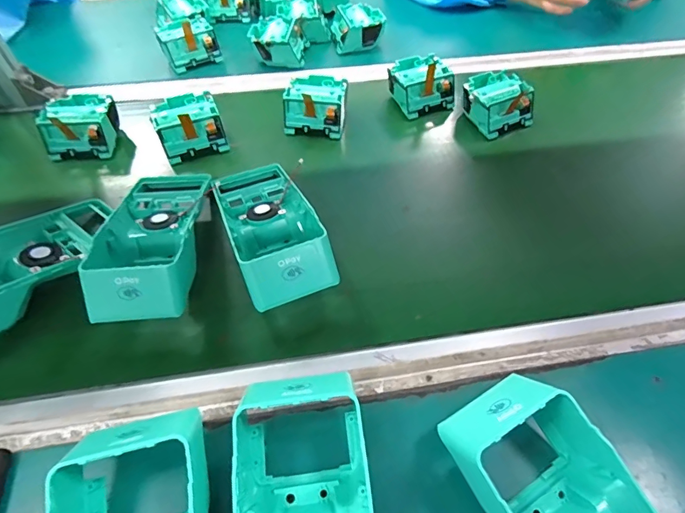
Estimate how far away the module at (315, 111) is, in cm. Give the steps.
Opposite edges: (283, 106), (345, 106)
Physical span ~ 8.0 cm
Span in the image = 345 - 283 = 62 px
Focal length ~ 420 px
Distance from the camera = focal length * physical span / span in the image = 420 * 8.0 / 62 = 54.2 cm
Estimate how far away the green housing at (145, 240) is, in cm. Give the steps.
Opposite edges: (143, 178), (142, 320)
Physical span ~ 13.8 cm
Span in the image = sqrt((143 - 142)**2 + (320 - 178)**2) = 142 px
Distance from the camera = focal length * physical span / span in the image = 420 * 13.8 / 142 = 40.8 cm
